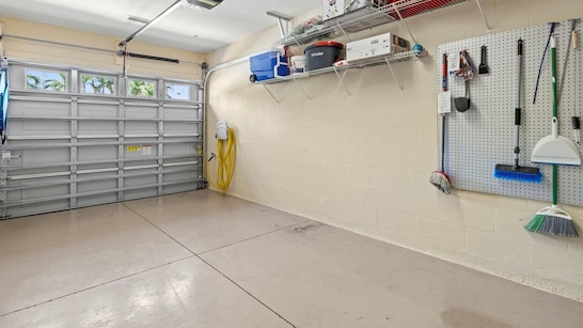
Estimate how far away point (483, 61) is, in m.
2.30
